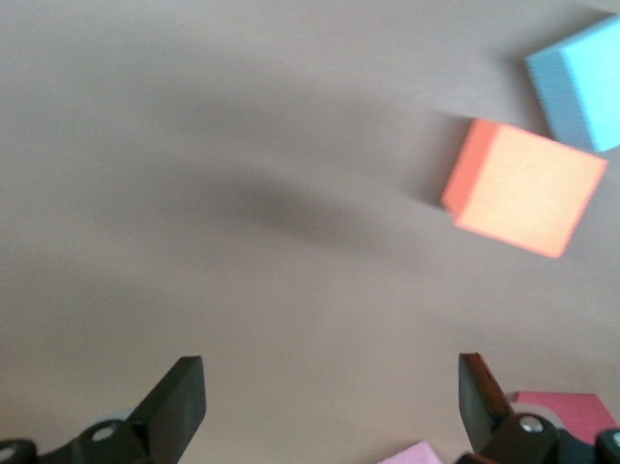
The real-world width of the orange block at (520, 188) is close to 80 millimeters.
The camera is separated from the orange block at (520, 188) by 234 millimeters.
